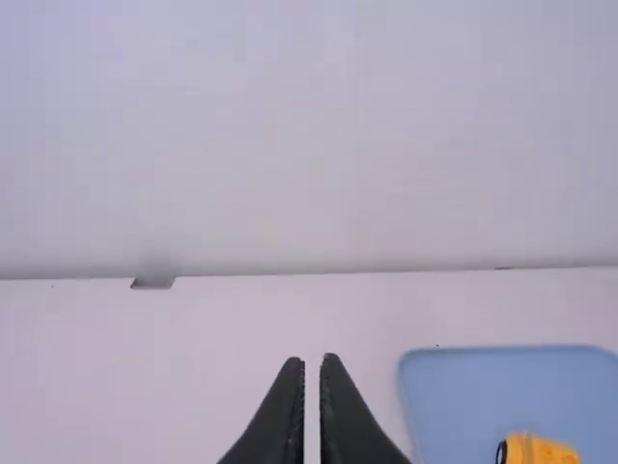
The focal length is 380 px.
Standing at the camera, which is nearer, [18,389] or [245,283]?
[18,389]

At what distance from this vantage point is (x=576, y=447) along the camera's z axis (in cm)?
35.8

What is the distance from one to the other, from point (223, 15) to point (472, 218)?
453 mm

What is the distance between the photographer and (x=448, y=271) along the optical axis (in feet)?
2.045

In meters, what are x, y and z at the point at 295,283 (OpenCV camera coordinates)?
(-0.021, 0.081, 0.600)

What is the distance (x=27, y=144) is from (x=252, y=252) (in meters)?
0.355

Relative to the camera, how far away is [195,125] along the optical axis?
523mm

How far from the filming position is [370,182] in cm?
56.4

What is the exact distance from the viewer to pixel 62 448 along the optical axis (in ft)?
1.208

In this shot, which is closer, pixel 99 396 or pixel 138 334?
pixel 99 396

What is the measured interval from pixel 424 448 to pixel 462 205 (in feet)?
1.169

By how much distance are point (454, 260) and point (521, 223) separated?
117 mm

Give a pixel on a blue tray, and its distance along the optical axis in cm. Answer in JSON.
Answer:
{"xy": [454, 398], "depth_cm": 40.8}

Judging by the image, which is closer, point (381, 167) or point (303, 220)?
point (381, 167)

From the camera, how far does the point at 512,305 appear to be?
0.548 meters

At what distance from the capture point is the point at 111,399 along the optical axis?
0.416 meters

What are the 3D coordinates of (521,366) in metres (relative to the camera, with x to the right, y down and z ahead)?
(0.253, 0.160, 0.444)

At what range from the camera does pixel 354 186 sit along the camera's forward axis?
56.7cm
